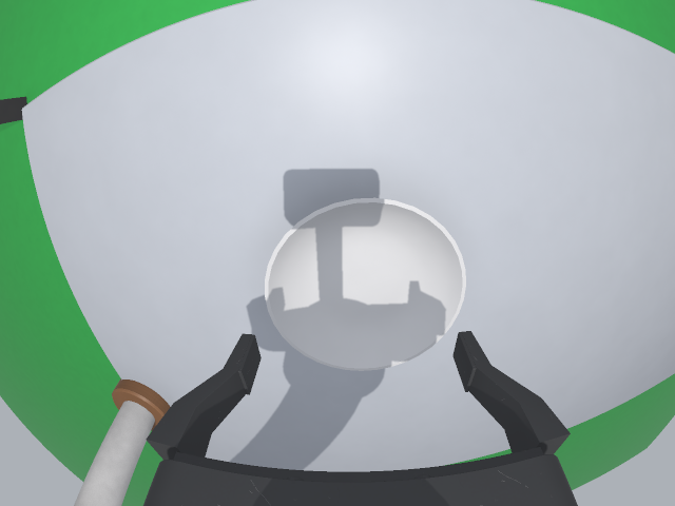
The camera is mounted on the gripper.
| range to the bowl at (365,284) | 0.246 meters |
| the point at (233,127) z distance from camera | 0.200 meters |
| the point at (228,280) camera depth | 0.252 meters |
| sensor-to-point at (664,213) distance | 0.213 meters |
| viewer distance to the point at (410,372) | 0.296 meters |
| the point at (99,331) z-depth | 0.285 meters |
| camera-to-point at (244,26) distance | 0.169 meters |
